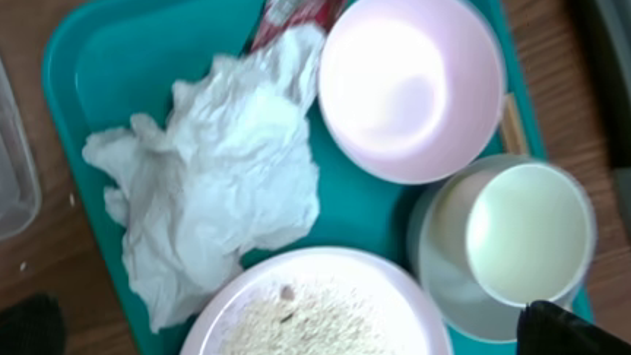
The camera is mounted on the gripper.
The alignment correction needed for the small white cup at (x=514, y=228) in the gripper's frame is 13.6cm right and 9.9cm down.
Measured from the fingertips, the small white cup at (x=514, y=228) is 23.9cm away.
